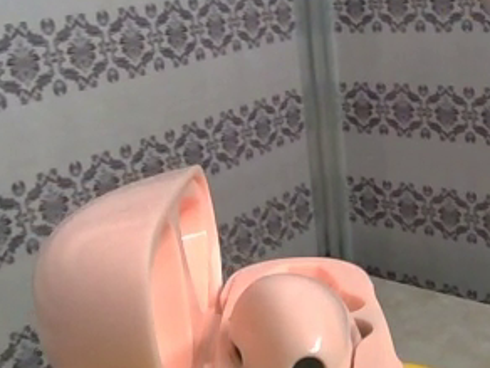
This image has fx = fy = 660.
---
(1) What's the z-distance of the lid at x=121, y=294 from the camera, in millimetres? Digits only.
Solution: 62
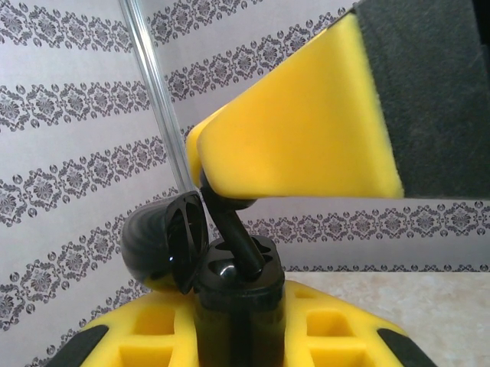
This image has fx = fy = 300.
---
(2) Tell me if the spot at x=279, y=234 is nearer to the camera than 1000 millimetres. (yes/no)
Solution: Yes
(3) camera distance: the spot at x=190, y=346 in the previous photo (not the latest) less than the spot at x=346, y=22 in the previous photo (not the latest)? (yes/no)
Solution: Yes
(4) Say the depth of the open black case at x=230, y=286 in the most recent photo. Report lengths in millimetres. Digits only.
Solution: 61
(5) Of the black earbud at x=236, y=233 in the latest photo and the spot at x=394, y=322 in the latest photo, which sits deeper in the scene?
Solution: spot at x=394, y=322 in the latest photo
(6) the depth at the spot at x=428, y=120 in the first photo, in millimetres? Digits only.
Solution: 804
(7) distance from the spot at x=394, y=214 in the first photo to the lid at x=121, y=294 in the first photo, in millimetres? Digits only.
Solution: 849
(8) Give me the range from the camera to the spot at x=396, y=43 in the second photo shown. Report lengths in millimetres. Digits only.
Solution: 53
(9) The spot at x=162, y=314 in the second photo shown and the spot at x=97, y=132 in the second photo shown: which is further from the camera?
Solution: spot at x=97, y=132 in the second photo shown
